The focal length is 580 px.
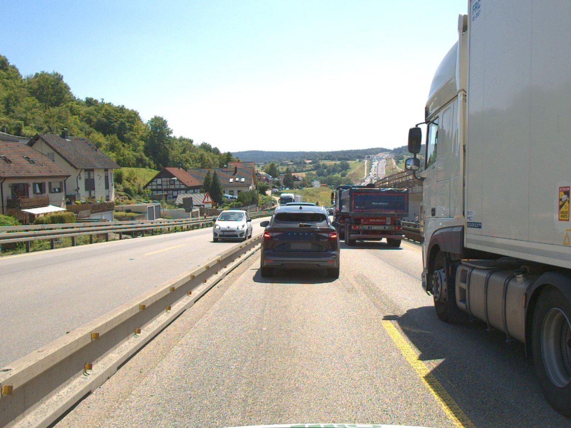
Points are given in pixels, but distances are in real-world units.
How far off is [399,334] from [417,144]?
9.77 ft

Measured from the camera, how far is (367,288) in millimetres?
11408

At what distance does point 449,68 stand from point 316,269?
5.81 m

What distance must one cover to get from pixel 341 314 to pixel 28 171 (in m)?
63.0

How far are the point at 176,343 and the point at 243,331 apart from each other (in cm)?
89

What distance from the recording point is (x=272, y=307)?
9.06m

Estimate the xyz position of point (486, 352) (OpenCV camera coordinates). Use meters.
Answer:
(2.25, 1.48, 6.39)

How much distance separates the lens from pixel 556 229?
4.43 meters

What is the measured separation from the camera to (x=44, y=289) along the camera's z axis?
11107 mm

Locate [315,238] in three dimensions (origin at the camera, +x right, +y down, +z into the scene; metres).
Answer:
(0.64, 0.49, 12.21)

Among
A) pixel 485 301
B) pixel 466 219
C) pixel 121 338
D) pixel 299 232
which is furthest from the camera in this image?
pixel 299 232

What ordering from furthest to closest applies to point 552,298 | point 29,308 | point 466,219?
point 29,308 > point 466,219 > point 552,298

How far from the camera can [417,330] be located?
7.48 m

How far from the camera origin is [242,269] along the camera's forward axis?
15036 millimetres

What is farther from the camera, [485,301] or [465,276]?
[465,276]

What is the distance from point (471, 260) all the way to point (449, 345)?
112 cm

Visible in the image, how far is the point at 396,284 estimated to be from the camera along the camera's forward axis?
475 inches

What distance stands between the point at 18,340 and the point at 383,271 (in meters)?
9.66

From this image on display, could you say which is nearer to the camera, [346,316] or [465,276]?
[465,276]

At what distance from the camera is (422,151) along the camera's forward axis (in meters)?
8.78

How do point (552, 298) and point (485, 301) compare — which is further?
point (485, 301)

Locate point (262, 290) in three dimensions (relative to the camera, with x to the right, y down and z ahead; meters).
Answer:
(-0.43, 1.39, 10.94)

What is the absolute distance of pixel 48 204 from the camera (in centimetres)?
6457
